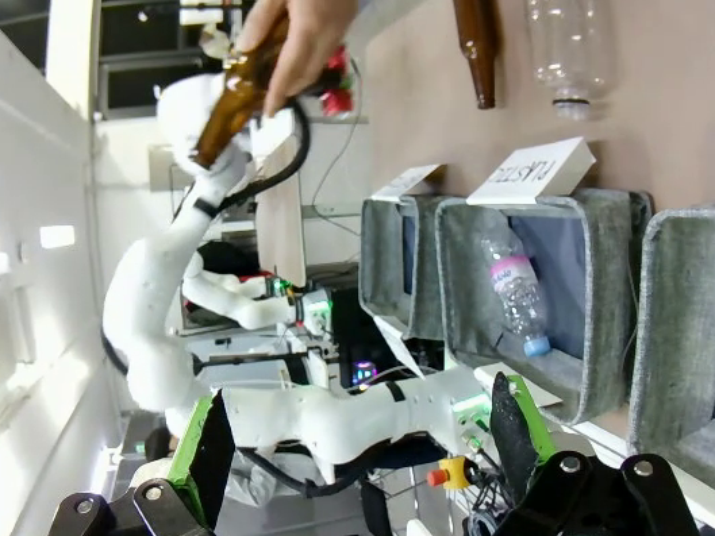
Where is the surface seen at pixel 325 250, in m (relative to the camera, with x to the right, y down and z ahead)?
(-0.186, -0.102, 2.833)

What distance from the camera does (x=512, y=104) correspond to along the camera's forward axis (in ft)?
2.017

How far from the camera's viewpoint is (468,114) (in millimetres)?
721

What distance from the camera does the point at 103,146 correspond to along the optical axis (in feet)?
17.143

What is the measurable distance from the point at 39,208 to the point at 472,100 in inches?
144.96

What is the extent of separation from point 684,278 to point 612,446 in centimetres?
23.6

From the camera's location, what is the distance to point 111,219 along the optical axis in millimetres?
5254

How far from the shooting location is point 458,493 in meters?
1.072

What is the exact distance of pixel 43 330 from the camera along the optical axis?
305.4 cm

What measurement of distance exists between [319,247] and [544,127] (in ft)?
7.550

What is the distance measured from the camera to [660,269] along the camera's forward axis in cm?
33.2

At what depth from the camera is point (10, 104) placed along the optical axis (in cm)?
267.5

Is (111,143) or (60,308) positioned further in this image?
(111,143)

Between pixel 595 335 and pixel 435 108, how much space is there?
0.529 metres

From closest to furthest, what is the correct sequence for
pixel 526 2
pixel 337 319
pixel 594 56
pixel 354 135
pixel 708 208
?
pixel 708 208 < pixel 594 56 < pixel 526 2 < pixel 337 319 < pixel 354 135

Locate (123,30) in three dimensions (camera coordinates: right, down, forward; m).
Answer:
(-2.938, -3.057, 5.279)

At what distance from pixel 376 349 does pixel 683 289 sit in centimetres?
189.9

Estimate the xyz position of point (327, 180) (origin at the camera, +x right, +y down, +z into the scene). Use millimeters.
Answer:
(-157, -469, 2602)

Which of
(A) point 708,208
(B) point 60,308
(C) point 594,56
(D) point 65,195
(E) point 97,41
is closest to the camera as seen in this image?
(A) point 708,208

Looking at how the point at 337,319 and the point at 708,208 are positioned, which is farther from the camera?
the point at 337,319

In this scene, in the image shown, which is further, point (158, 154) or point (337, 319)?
point (158, 154)

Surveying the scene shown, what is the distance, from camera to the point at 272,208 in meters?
2.139

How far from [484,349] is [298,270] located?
4.304 ft
